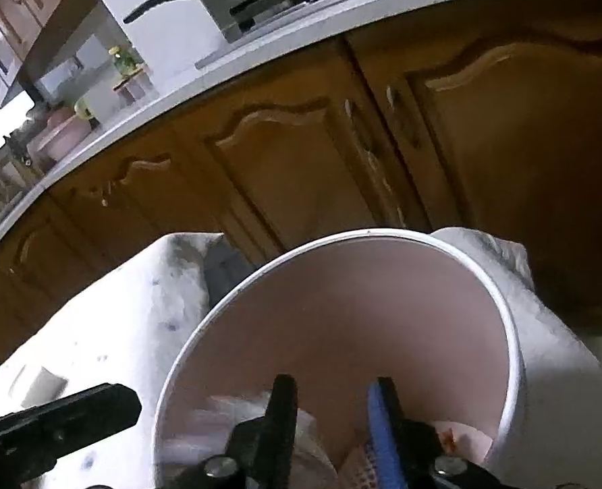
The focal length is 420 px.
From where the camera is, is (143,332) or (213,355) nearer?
(213,355)

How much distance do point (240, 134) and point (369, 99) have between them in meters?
0.280

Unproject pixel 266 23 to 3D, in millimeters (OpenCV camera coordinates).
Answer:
(-70, -430, 723)

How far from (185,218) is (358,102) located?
0.638 meters

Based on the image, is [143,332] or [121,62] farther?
[121,62]

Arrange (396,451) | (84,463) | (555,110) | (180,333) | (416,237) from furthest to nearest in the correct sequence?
(555,110) > (180,333) > (84,463) > (416,237) > (396,451)

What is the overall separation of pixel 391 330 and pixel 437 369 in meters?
0.054

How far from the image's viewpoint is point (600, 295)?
2.098 ft

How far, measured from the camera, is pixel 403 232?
23.4cm

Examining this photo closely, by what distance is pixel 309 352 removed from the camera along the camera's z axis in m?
0.304

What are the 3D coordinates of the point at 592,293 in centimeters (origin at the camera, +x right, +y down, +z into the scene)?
(55.3, 8.1, 64.5)

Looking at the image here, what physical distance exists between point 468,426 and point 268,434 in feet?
1.017

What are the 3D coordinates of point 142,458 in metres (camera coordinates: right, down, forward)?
(-0.109, 0.140, 0.237)

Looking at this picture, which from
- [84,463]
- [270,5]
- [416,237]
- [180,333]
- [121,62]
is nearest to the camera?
[416,237]

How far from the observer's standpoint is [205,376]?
260 mm

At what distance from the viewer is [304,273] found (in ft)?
0.916

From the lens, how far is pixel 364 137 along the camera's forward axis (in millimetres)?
654

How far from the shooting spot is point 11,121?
1.800 metres

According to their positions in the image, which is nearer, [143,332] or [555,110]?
[143,332]

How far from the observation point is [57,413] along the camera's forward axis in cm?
12.6

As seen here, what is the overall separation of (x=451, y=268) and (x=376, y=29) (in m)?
0.433

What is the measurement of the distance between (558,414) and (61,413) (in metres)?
0.382

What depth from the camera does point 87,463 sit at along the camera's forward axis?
25.8 centimetres
